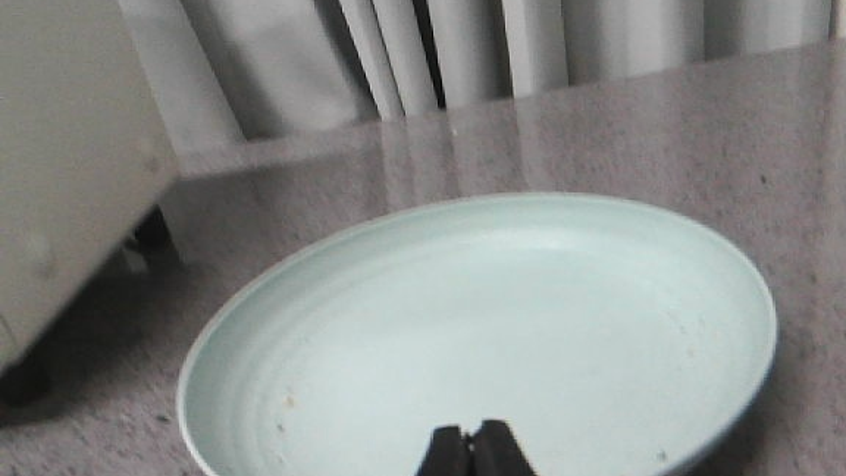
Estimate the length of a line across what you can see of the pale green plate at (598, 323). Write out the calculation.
Physical span ≈ 18.6 cm
Edges: (178, 397), (774, 336)
Span in pixels = √((774 − 178)² + (397 − 336)²) = 599 px
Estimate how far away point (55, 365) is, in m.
0.32
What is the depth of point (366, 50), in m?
0.58
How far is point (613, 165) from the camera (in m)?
0.43
